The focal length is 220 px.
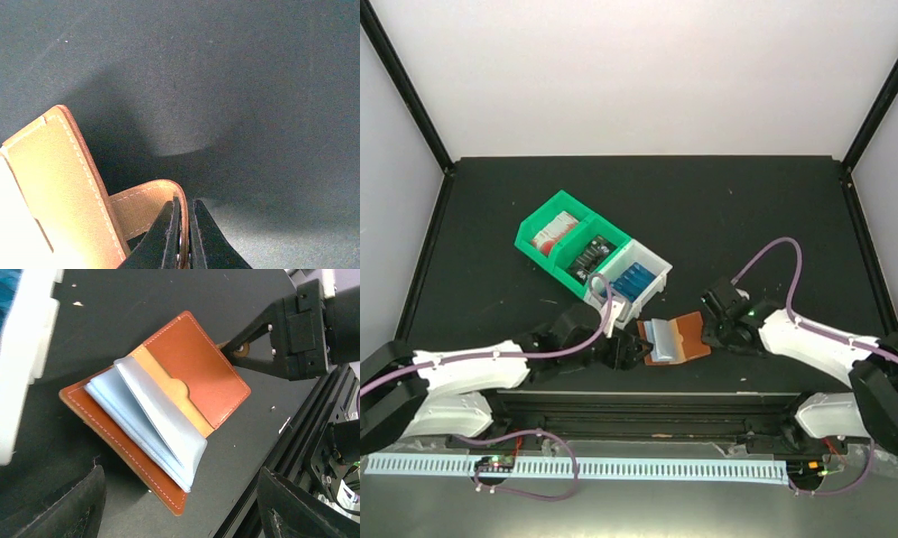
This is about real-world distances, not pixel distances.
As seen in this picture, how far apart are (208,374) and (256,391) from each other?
0.365 ft

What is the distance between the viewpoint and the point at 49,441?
140mm

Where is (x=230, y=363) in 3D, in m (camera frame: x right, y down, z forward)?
(0.048, -0.040, 0.214)

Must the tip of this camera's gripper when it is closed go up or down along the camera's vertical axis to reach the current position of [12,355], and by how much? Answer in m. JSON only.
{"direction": "up", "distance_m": 0.052}

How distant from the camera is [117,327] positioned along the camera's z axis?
19.5cm

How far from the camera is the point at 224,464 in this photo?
218 millimetres

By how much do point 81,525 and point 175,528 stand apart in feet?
0.358

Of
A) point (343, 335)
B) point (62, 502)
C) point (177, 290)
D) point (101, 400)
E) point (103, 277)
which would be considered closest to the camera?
point (62, 502)

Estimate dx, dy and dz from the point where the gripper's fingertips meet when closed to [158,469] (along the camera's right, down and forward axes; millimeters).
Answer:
(-15, 9, 49)

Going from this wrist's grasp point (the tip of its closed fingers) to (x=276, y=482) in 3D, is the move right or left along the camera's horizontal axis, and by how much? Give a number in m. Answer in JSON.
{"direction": "right", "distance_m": 0.033}

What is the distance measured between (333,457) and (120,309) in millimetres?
354

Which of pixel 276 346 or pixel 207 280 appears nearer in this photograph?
pixel 276 346

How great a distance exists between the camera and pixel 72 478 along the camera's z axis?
141 millimetres

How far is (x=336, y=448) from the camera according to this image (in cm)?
32.7

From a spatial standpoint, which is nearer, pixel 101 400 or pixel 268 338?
pixel 101 400

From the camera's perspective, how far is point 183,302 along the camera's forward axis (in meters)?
0.258

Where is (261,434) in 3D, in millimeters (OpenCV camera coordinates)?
(97, 36, 266)

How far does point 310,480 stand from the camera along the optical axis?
29.6 cm

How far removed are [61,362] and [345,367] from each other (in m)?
0.620

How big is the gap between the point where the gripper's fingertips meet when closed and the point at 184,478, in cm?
5.4

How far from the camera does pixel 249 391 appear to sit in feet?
0.712

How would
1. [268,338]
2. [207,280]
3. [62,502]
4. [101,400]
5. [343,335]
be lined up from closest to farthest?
1. [62,502]
2. [101,400]
3. [343,335]
4. [207,280]
5. [268,338]

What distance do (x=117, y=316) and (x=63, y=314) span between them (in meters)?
0.046

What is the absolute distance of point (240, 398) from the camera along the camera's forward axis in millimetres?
211

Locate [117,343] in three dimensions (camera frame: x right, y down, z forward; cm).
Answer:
(-5.4, -5.3, 19.0)

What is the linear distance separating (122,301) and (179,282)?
9.3 centimetres

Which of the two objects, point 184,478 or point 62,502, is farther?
point 184,478
